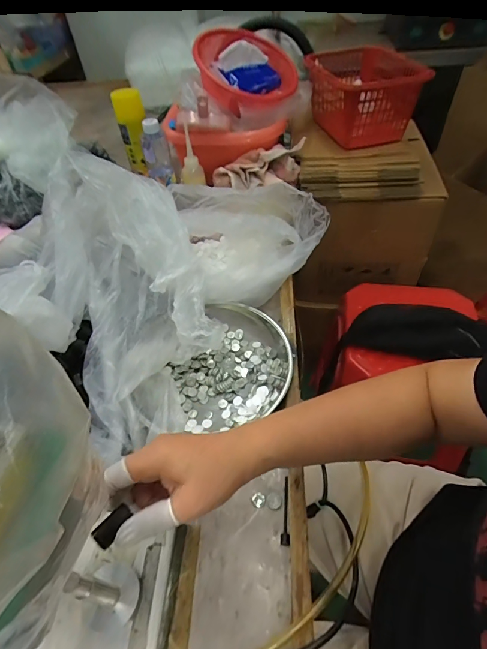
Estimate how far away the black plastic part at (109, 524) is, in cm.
27.0
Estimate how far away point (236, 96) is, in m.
0.74
